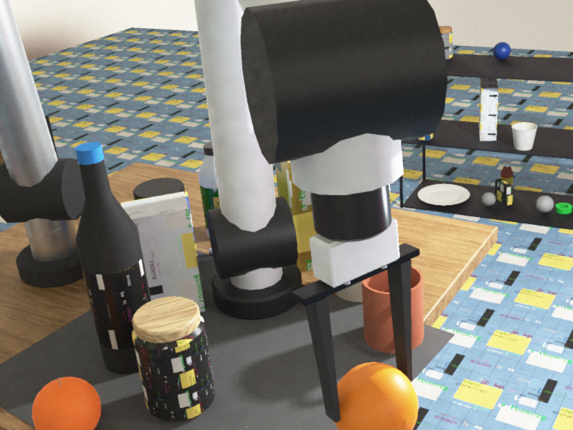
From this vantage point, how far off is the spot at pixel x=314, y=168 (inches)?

Somewhere near 19.5 in.

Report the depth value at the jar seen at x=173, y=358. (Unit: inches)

Looks like 33.2 in.

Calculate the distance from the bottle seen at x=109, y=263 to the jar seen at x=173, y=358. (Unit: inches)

roughly 5.9 in

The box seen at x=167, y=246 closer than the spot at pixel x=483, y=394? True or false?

true

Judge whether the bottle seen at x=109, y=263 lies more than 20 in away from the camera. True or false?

true

